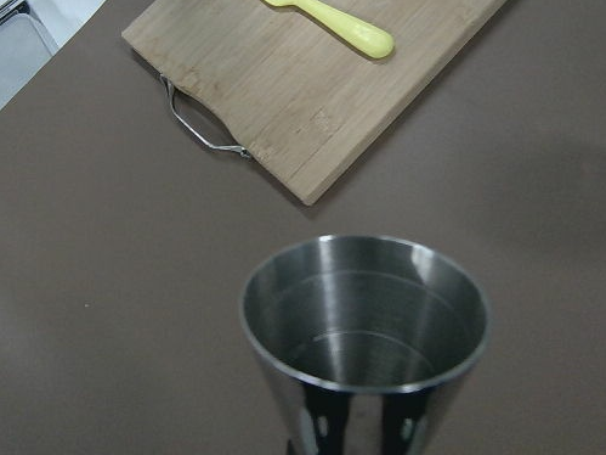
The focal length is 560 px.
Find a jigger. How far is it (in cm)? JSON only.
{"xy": [366, 327], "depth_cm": 18.8}
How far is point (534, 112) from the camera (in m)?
0.398
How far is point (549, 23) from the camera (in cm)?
42.1
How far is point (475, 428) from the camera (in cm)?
33.5
